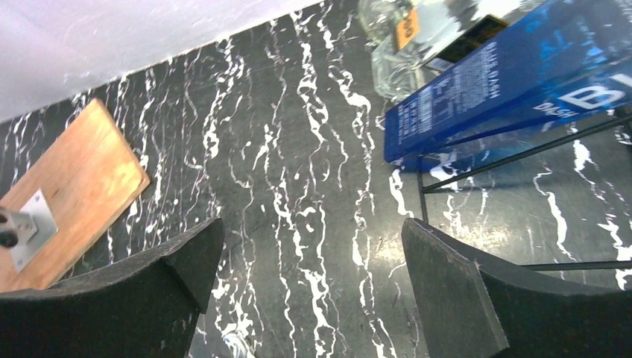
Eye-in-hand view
The camera sees point (302,328) at a depth of 35.9 cm.
The camera sees point (308,230) at a depth of 38.5 cm.
The range from the camera to point (284,240) is 39.3 cm.
